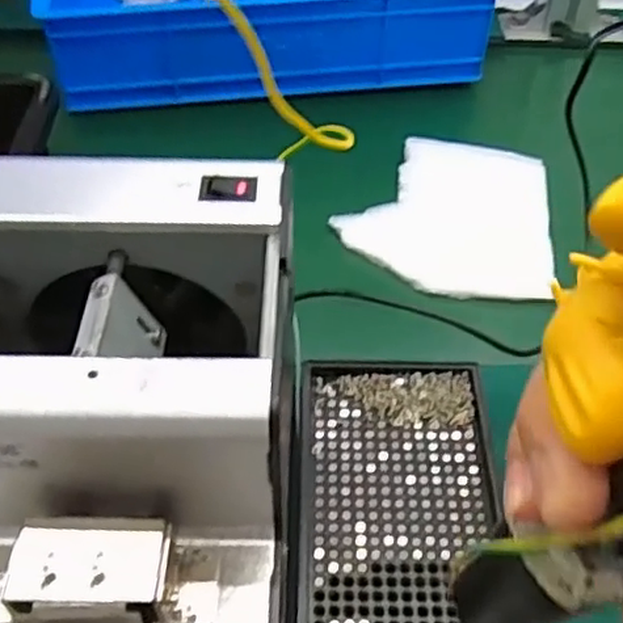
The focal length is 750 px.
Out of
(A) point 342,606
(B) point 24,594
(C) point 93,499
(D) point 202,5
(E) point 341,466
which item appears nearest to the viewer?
(B) point 24,594

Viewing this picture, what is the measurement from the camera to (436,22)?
0.570 m

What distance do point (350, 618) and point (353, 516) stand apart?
0.146 feet

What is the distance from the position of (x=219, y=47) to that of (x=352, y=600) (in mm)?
441

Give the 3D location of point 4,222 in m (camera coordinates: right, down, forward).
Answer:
(-0.110, -0.032, 0.272)

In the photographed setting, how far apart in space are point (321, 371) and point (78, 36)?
0.328 m

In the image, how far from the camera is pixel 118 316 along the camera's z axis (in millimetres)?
263

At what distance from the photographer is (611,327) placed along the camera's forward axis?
144 millimetres

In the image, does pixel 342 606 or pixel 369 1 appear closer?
pixel 342 606

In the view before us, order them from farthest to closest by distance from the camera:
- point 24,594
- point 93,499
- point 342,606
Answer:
point 342,606
point 93,499
point 24,594

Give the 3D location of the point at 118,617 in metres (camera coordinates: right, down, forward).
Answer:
(-0.057, 0.090, 0.224)

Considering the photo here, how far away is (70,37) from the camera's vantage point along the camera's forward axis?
53.9 centimetres

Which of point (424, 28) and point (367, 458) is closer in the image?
point (367, 458)

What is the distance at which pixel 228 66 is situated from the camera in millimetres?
607

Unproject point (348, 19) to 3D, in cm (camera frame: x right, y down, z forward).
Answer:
(2.8, -22.2, 56.4)

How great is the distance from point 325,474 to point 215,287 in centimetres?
11.0

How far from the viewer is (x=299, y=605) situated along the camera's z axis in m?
0.303

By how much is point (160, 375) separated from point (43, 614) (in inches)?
3.10

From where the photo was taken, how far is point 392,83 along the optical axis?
0.609 metres

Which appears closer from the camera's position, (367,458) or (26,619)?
(26,619)

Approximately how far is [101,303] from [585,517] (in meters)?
0.175

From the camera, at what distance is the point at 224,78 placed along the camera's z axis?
2.020 feet

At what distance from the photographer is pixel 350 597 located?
0.312 m
